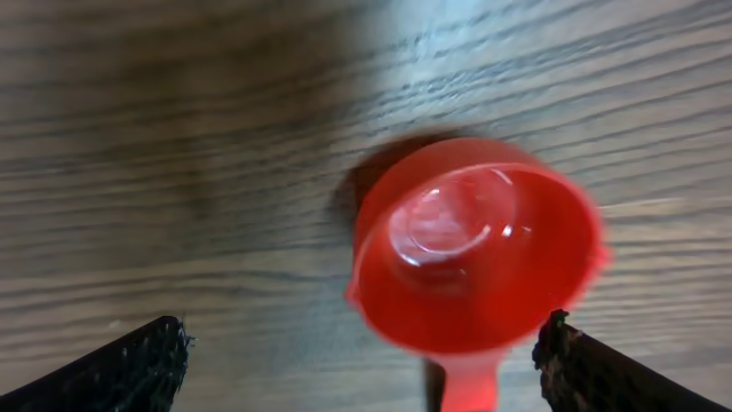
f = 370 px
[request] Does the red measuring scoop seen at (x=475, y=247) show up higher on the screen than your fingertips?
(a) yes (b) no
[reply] a
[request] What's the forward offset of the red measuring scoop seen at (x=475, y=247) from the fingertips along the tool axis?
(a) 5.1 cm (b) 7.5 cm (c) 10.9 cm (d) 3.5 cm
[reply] d
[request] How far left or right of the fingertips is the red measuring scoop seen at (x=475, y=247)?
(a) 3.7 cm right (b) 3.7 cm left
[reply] a
